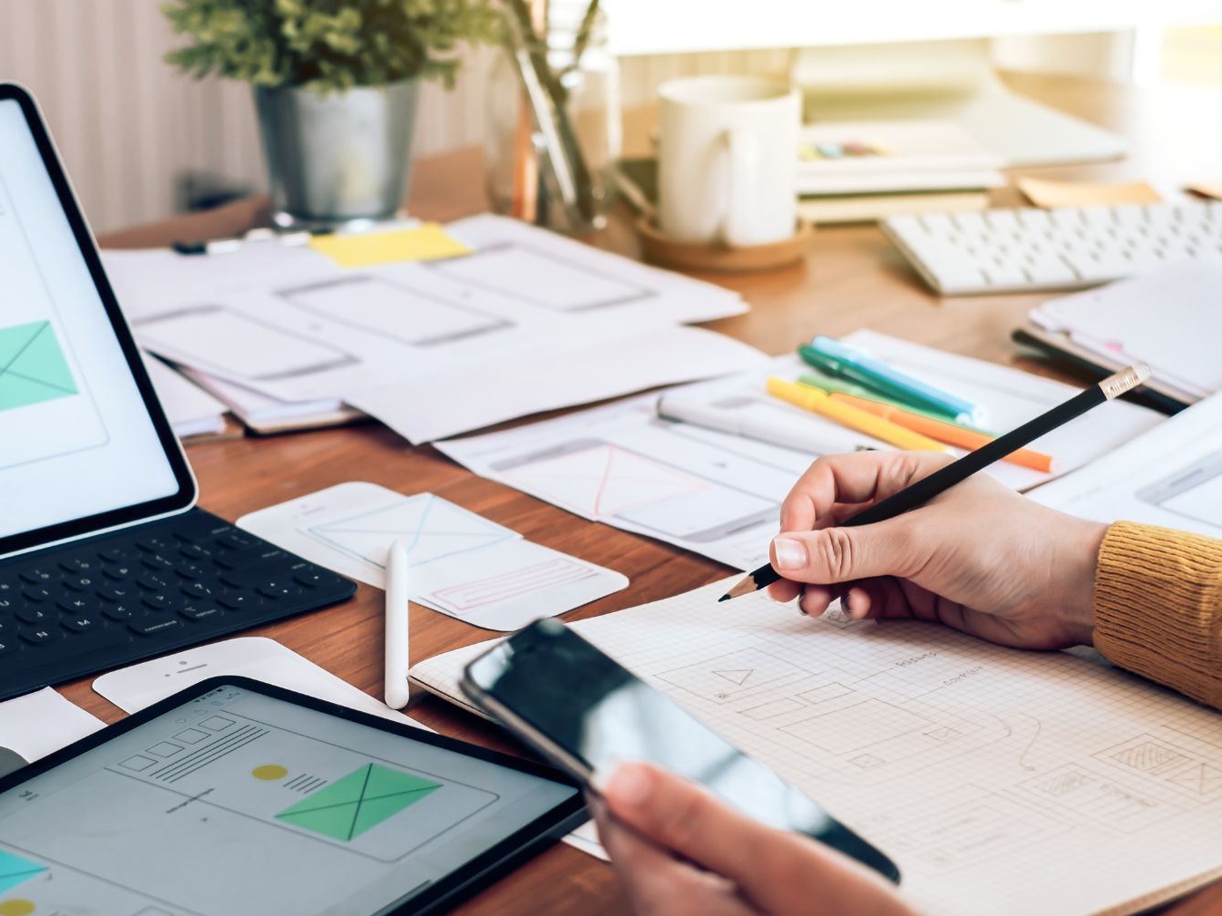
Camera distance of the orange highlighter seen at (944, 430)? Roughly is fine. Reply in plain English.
The orange highlighter seen at (944, 430) sits about 1024 mm away.

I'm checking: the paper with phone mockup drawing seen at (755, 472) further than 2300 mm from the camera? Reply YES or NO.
NO

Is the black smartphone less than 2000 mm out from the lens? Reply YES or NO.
YES

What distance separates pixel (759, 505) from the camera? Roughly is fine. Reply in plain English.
Looks like 977 mm.

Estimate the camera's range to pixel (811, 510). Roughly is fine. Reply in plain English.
It's 876 mm away.

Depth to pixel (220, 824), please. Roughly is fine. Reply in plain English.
It's 743 mm away.

